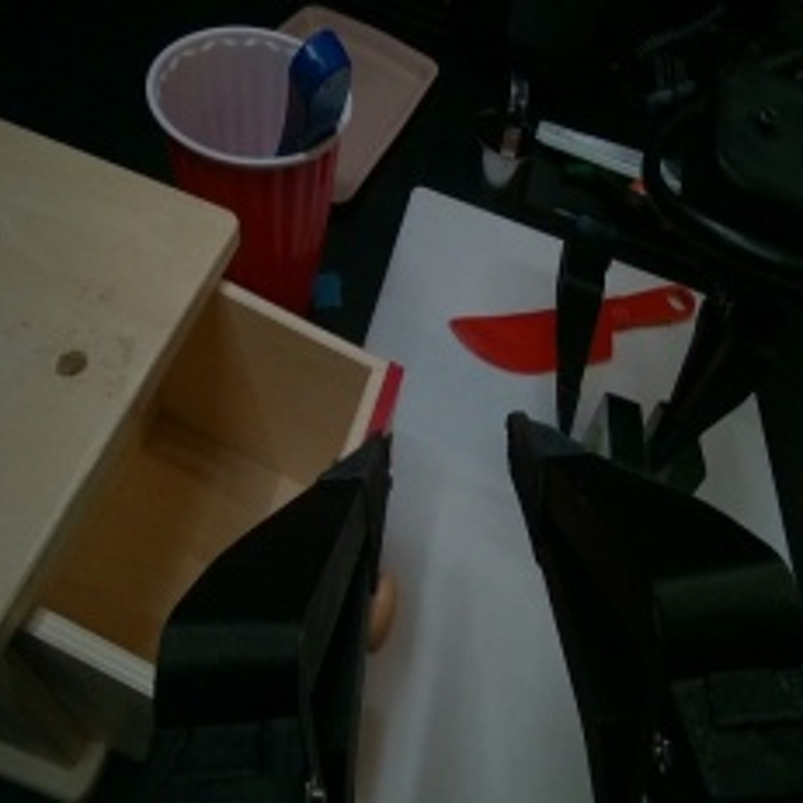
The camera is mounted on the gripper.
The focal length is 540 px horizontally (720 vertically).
Which side of the red toy knife at (x=530, y=342), right or left from the camera's view, is farther from the blue knife at (x=318, y=78) for a hand to reach in? right
If you extend the line from the red toy knife at (x=530, y=342) through the blue knife at (x=318, y=78) beyond the blue knife at (x=318, y=78), does it keep heading left or right horizontally? left
Working up from the photo's lower edge, would the red toy knife at (x=530, y=342) be met later than the blue knife at (x=318, y=78)? no
